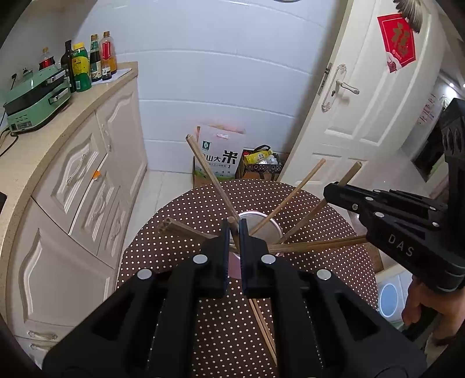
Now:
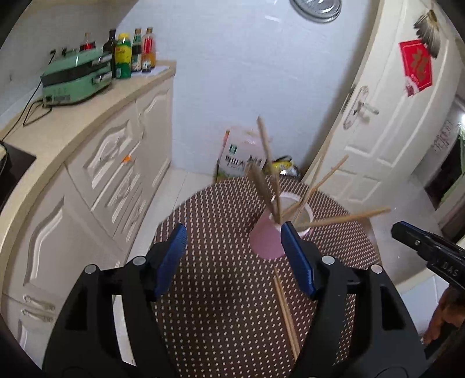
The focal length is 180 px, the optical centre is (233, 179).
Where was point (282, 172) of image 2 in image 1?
[262, 162]
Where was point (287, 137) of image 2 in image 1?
[262, 125]
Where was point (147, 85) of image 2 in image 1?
[106, 93]
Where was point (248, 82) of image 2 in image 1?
[215, 73]
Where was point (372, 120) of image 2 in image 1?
[352, 100]
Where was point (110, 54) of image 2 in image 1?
[63, 70]
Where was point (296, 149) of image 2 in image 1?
[273, 137]
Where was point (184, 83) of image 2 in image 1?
[148, 83]
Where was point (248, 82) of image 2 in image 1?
[214, 73]
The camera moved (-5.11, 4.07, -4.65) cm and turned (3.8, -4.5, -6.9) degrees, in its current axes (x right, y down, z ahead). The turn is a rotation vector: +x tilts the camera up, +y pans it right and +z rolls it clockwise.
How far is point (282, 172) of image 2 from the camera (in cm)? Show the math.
In image 1: (262, 162)
Lens distortion: small
Corrected for the turn = (262, 162) rotated by (-3.8, 4.5, 6.9) degrees = (278, 178)
Parallax in y = 178 - 172 = 6 px, too small to triangulate
Depth ≈ 115.6 cm
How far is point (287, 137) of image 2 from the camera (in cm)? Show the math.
In image 1: (262, 125)
Lens distortion: small
Corrected for the turn = (262, 125) rotated by (-3.8, 4.5, 6.9) degrees = (282, 142)
Parallax in x = 282 - 287 = -5 px, too small to triangulate
Depth ≈ 108.5 cm
